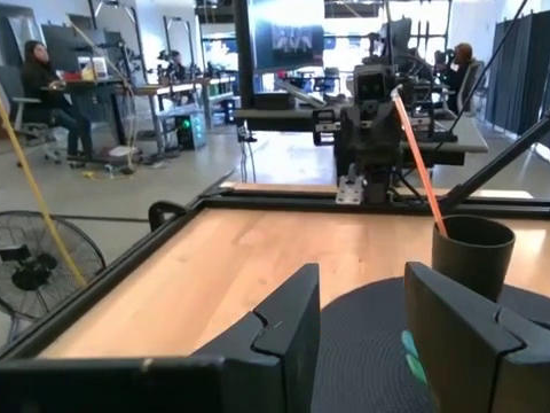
Moving straight along its axis, the tool tip reaches the level of the cup after 20cm.
With respect to the fingers, the cup is located on the right.
